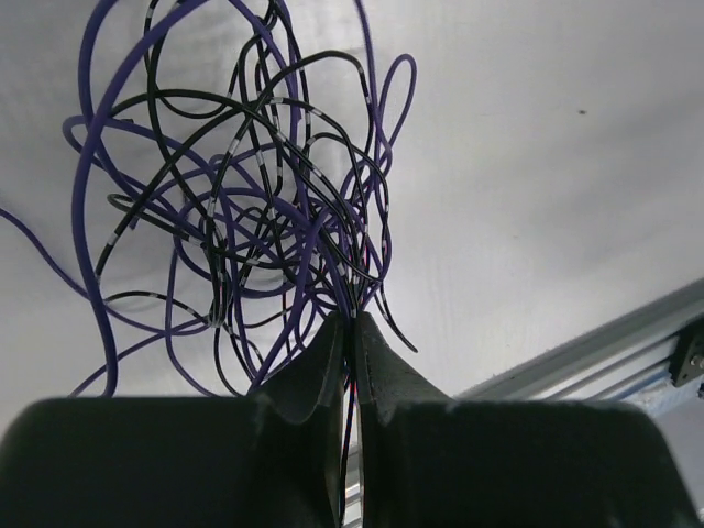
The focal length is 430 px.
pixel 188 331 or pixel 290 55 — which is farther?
pixel 188 331

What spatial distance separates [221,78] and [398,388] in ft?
0.39

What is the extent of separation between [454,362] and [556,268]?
0.08 meters

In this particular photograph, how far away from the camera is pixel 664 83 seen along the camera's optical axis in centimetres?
22.2

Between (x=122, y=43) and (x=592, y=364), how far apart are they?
35.5cm

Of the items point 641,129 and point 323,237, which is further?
point 641,129

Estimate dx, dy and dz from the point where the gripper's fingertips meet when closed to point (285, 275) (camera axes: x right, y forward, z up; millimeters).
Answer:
(-26, 24, 15)

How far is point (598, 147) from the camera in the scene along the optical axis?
226 millimetres

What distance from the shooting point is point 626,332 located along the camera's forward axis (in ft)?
1.08

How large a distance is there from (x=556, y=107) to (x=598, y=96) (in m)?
0.03

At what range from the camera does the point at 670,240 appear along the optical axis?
29.4 cm

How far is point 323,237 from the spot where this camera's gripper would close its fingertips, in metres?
0.03

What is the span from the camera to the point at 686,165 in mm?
262

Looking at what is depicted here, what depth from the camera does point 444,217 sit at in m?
0.21

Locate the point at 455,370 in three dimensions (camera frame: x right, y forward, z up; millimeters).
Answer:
(63, 268, -62)

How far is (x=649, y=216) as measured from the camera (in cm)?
27.1

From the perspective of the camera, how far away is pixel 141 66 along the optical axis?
0.13 metres

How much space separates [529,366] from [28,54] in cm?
30.8

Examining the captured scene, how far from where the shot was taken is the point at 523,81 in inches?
7.42

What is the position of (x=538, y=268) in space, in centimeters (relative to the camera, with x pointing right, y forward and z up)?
(10.8, 25.3, 0.1)

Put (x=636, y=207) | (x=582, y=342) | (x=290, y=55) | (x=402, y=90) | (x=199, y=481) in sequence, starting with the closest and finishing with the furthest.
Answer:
(x=199, y=481)
(x=290, y=55)
(x=402, y=90)
(x=636, y=207)
(x=582, y=342)

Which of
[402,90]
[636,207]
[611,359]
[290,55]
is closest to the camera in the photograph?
[290,55]

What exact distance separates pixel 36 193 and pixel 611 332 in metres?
0.35

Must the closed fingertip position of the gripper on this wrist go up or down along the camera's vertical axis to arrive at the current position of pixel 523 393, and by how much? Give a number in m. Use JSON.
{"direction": "down", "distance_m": 0.071}

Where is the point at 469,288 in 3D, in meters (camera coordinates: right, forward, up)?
(0.063, 0.237, -0.010)

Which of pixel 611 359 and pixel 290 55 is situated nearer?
pixel 290 55

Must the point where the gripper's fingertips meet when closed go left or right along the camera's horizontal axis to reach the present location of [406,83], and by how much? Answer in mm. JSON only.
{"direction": "right", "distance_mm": 22}
